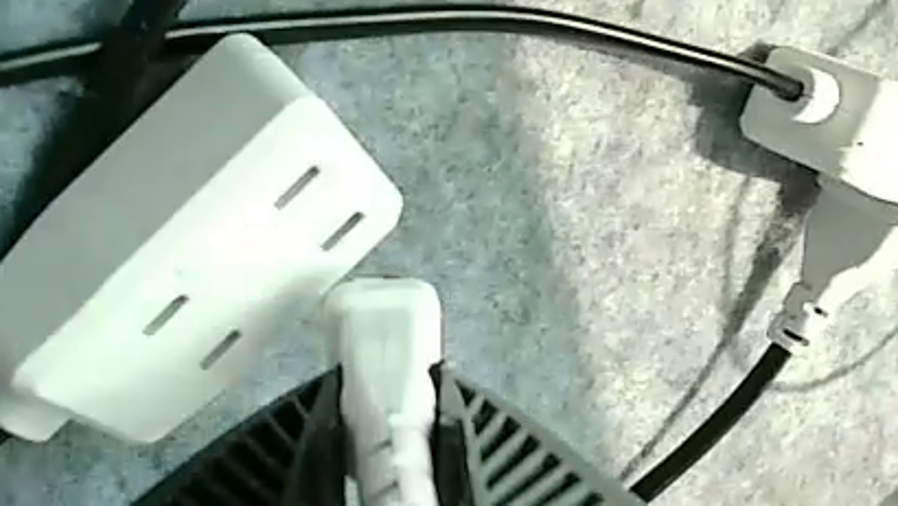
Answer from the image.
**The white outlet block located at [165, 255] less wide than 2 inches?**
Yes

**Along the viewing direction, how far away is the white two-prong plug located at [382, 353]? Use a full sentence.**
The distance between the lens and the white two-prong plug located at [382, 353] is 4.9 inches.

